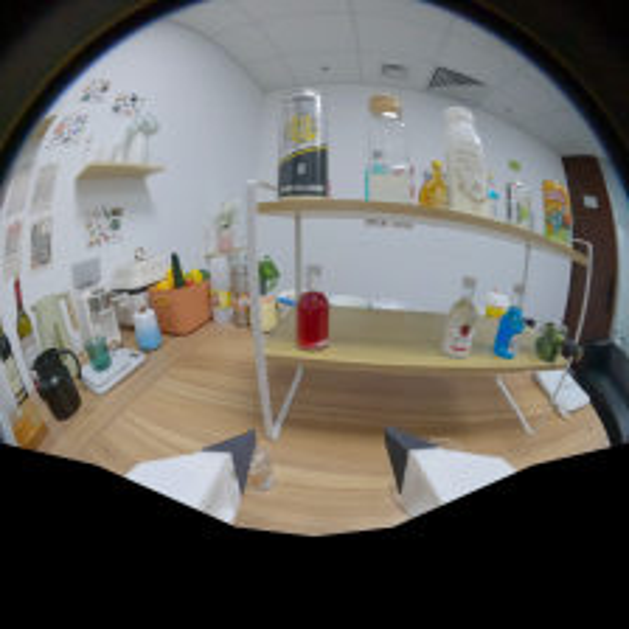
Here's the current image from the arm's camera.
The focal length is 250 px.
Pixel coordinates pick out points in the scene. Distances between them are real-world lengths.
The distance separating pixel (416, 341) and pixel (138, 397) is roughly 535 mm.
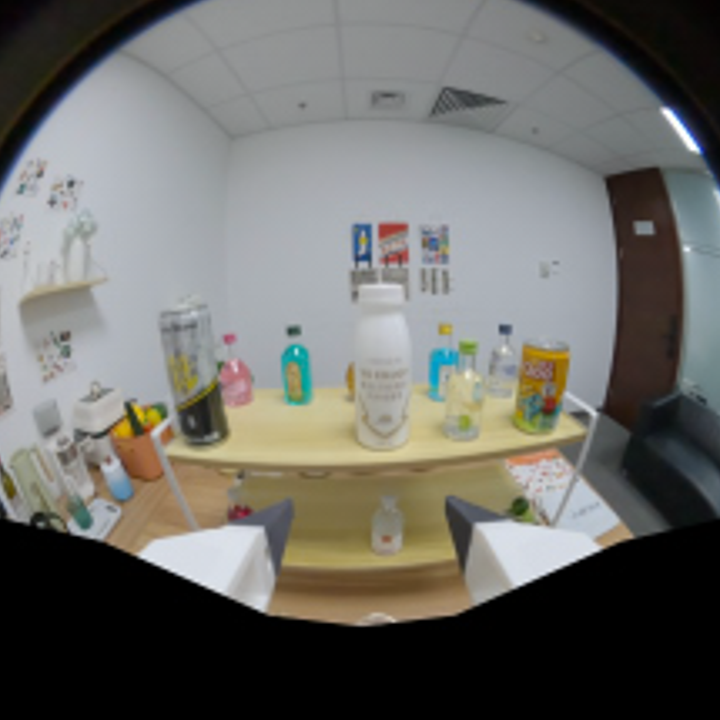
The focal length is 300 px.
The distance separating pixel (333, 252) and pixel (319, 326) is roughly 540 mm.
